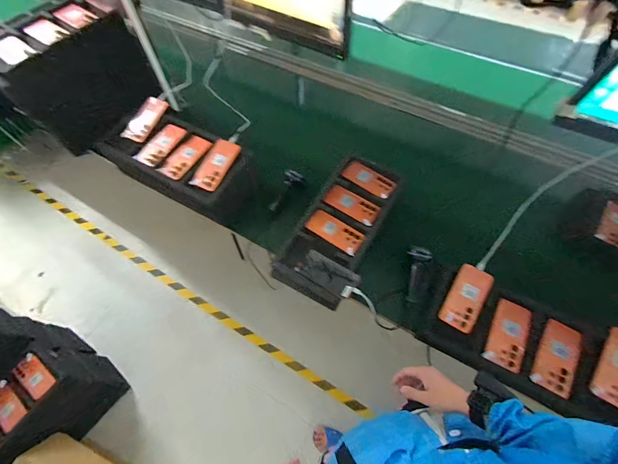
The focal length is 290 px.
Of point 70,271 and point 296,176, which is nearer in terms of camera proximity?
point 296,176

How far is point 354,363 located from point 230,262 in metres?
0.849

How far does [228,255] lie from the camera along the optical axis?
63.30 inches

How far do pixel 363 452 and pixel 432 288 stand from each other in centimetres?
42.2

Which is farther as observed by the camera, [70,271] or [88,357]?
[70,271]

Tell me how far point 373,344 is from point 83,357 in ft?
4.532

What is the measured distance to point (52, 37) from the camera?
0.930m

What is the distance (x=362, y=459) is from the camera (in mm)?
540

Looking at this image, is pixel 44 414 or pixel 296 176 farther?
pixel 44 414

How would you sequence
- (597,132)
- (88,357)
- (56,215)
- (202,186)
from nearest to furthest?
(597,132)
(202,186)
(88,357)
(56,215)

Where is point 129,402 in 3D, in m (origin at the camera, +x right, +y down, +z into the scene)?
(-0.872, 0.830, 1.413)

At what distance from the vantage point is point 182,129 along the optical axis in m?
0.978

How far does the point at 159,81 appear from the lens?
3.757 feet

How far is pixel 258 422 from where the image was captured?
1.426 m

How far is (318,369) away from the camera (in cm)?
153.2

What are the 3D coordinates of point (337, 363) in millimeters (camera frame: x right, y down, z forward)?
(150, 684, 1510)

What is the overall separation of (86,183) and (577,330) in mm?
2575

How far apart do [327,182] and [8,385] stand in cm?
144.0

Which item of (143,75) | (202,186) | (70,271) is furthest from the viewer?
(70,271)

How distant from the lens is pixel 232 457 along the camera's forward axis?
135.3 cm

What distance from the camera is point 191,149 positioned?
94.5cm

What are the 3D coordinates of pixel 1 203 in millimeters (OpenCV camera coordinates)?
(-2123, -196, 2003)

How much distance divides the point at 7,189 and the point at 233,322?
6.238 feet
